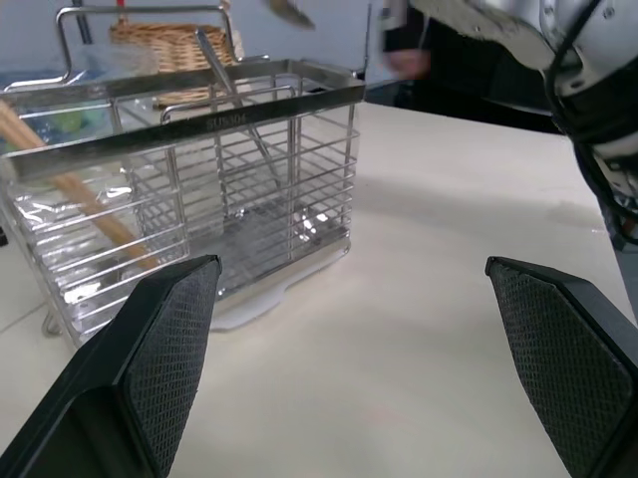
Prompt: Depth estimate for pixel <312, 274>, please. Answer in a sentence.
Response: Pixel <312, 274> lies at roughly 31.6 centimetres from the camera.

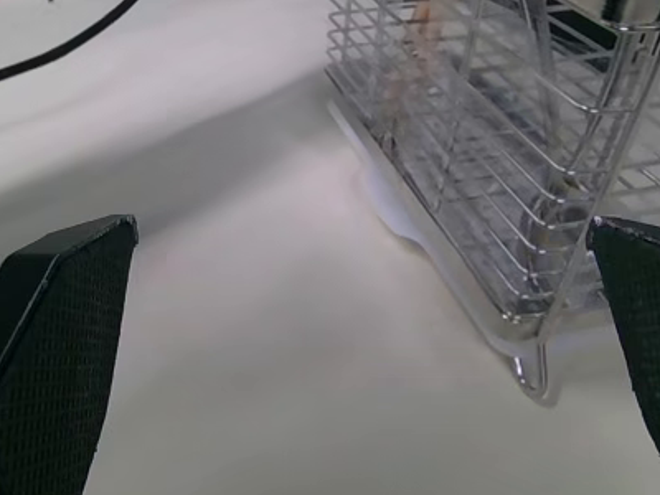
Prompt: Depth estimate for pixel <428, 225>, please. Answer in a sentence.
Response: Pixel <428, 225> lies at roughly 29.4 centimetres from the camera.

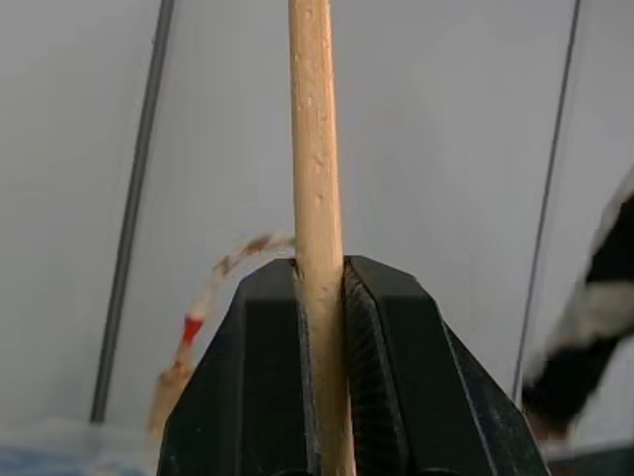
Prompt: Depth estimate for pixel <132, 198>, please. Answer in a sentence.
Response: Pixel <132, 198> lies at roughly 93.1 centimetres from the camera.

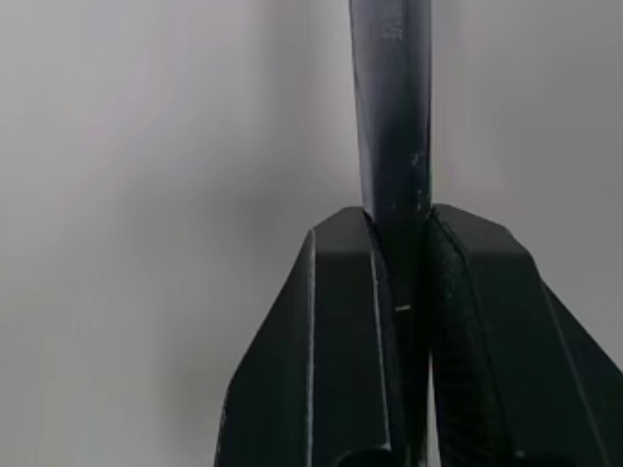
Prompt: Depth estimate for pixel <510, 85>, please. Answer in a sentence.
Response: Pixel <510, 85> lies at roughly 12.0 centimetres from the camera.

